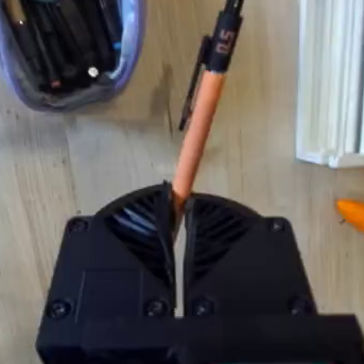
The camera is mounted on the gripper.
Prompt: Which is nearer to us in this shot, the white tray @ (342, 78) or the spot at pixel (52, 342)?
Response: The spot at pixel (52, 342).

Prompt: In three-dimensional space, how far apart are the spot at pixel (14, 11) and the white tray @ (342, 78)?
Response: 278 millimetres.

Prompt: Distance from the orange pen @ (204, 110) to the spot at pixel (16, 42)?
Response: 173 millimetres.

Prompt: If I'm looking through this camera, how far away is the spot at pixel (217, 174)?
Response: 371 millimetres.

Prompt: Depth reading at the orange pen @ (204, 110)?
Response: 168 millimetres.

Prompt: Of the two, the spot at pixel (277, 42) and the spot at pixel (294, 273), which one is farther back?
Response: The spot at pixel (277, 42).

